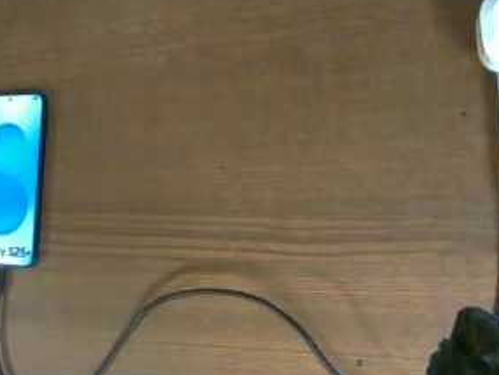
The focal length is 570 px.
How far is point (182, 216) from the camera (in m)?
0.474
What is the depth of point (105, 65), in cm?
51.9
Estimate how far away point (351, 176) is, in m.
0.436
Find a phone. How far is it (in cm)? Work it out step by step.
Position in the image: (4, 204)
Opposite edges: (1, 266), (10, 96)
Size in pixels = √((10 - 1)² + (266 - 96)²) = 170 px
Real size ≈ 15.5 cm
Distance from the camera = focal length × real size / size in pixels = 570 × 15.5 / 170 = 52.0 cm
